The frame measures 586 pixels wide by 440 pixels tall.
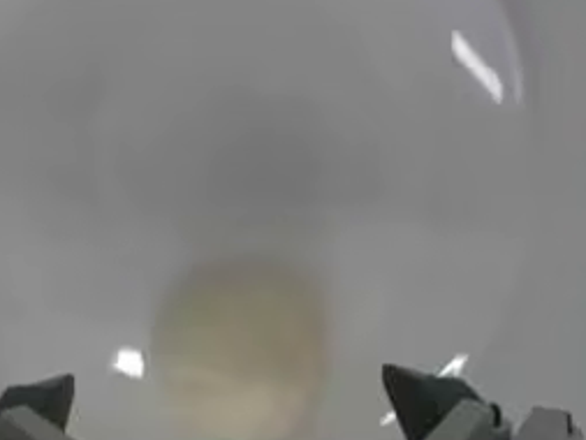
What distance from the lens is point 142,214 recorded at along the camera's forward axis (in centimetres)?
33.4

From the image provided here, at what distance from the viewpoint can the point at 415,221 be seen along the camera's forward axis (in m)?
0.385

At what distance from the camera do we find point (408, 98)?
0.374 meters

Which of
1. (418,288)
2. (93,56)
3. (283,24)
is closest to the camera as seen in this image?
(93,56)

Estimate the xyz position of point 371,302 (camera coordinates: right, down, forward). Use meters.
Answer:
(0.037, 0.040, 0.384)

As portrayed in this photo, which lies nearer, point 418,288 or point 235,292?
point 235,292

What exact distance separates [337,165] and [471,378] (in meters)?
0.144

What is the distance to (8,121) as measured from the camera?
301mm

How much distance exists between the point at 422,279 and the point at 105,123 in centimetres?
17.4

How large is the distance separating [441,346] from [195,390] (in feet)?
0.422

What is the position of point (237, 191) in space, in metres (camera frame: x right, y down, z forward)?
(-0.026, -0.013, 0.351)

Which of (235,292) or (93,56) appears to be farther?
(235,292)

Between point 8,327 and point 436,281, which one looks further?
point 436,281

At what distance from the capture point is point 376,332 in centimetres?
38.7

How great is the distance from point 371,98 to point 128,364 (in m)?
0.168

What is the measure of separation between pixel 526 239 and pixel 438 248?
0.202 feet

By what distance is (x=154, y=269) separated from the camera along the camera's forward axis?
340mm

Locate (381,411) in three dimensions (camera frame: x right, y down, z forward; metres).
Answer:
(0.042, 0.094, 0.390)

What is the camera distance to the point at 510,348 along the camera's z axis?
0.436 meters

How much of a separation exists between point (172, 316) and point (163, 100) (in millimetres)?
97

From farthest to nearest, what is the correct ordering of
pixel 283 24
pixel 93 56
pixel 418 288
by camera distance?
pixel 418 288 → pixel 283 24 → pixel 93 56

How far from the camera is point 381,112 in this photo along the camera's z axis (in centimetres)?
37.2

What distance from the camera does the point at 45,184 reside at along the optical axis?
1.026 feet
